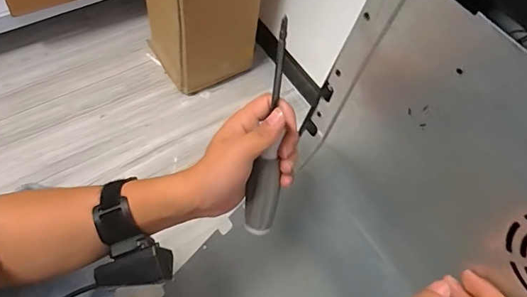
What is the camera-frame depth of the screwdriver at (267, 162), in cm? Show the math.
Edge pixels: (287, 19), (251, 233)
Real size parallel to the image plane ~ 19.8 cm
Size in pixels = sqrt((287 - 251)**2 + (233 - 19)**2) = 217 px
Focal length ~ 410 px
Depth = focal length * real size / size in pixels = 410 * 19.8 / 217 = 37.4 cm
